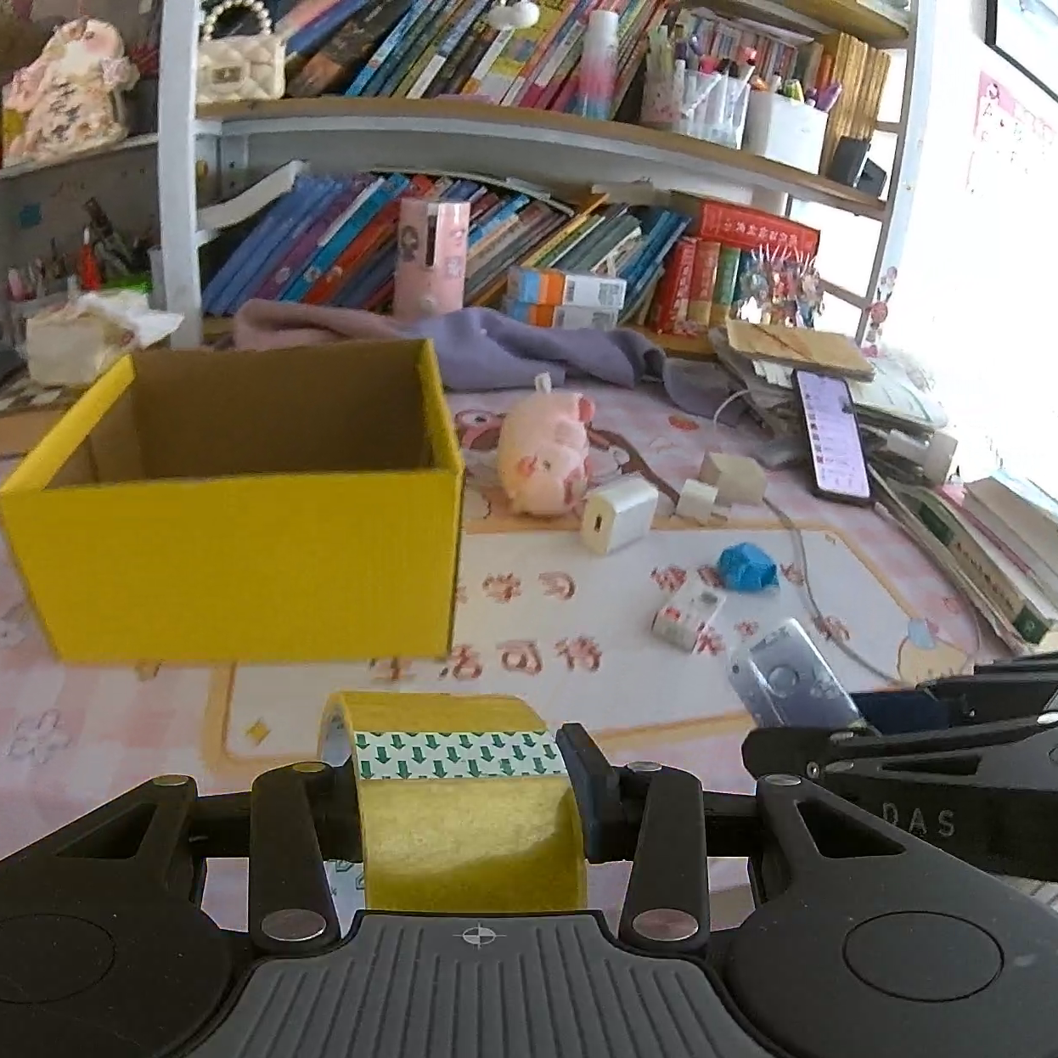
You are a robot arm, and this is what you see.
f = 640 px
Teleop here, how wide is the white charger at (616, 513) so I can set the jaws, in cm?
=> Approx. 6.6 centimetres.
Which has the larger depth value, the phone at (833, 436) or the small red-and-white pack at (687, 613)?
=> The phone.
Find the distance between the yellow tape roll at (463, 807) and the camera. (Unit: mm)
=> Approx. 101 millimetres.
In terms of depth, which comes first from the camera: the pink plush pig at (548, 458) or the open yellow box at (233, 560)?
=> The open yellow box.
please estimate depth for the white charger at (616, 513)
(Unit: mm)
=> Approx. 418 millimetres.
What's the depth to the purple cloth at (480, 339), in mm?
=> Approx. 639 millimetres.
